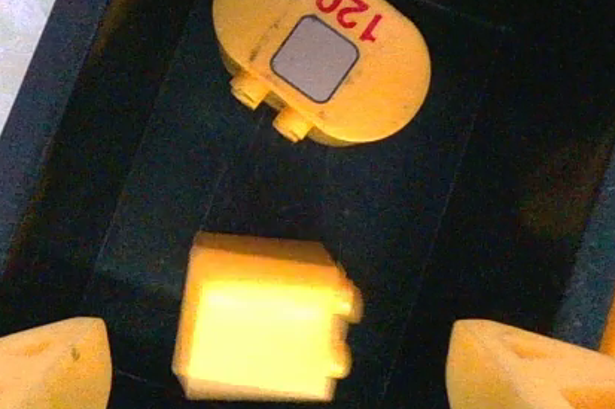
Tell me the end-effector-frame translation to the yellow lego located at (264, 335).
Left by 3 mm, down by 40 mm, forward by 30 mm
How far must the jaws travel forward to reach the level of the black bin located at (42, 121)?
Approx. 25 mm
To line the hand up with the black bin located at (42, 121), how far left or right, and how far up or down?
Left by 44 mm, up by 21 mm
